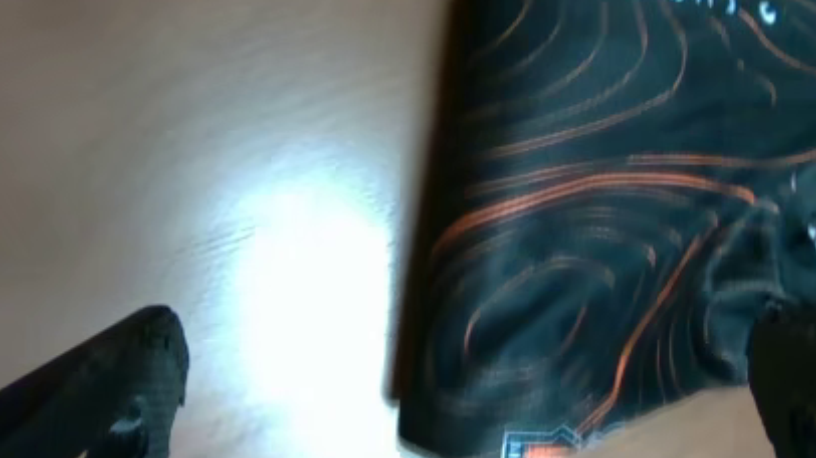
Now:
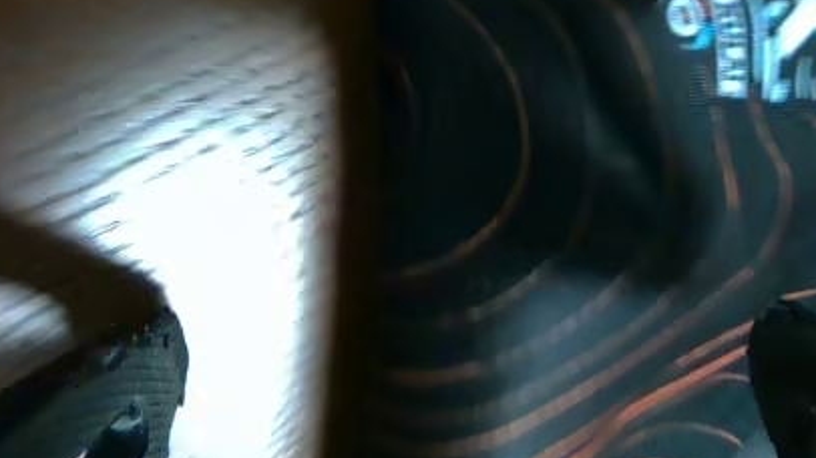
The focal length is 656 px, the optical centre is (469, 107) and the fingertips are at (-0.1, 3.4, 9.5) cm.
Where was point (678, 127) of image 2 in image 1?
[612, 0]
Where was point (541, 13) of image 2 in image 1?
out of view
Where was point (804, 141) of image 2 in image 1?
[700, 26]
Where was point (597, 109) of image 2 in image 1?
out of view
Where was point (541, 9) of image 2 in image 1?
out of view
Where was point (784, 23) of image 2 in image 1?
out of view
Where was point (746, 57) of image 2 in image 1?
out of view
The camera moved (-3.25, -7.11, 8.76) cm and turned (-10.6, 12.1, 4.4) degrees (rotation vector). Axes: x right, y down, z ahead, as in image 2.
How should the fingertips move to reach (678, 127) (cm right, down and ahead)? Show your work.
Match in image 1: (612, 0)
Lens distortion: small
With the camera's turn undone = (612, 0) rotated by (10.6, -12.1, -4.4) degrees = (461, -132)
Disparity in y = -132 - 127 = -259 px
Pixels from centre = -132 - 107 = -239 px
Depth = (focal length · move down - pixels from centre · move ahead) / disparity = (656 · (-7.11) - (-239) · 8.76) / (-259) = (-4664.16 - (-2093.64)) / (-259) = -2570.52 / (-259) = 9.9 cm
Right of the camera = (x - centre x) · depth / focal length = (678 - 469) · 9.9 / 656 = 3.2 cm
Down from the camera = (y - centre y) · depth / focal length = (127 - 107) · 9.9 / 656 = 0.3 cm
From the fingertips = (right, down, depth) - fingertips = (3.2, 0.3, 9.9) - (-0.1, 3.4, 9.5) = (3.3, -3.1, 0.4) cm
Is that point where the fingertips would close? no
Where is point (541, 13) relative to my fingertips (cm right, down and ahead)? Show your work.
Match in image 1: out of view, so can't triangulate
Estimated depth ≈ 8.8 cm
Right of the camera = (x - centre x) · depth / focal length = (541 - 469) · 8.8 / 656 = 1.0 cm
Down from the camera = (y - centre y) · depth / focal length = (13 - 107) · 8.8 / 656 = -1.3 cm
From the fingertips = (right, down, depth) - fingertips = (1.0, -1.3, 8.8) - (-0.1, 3.4, 9.5) = (1.1, -4.7, -0.7) cm
Is that point where the fingertips would close? no
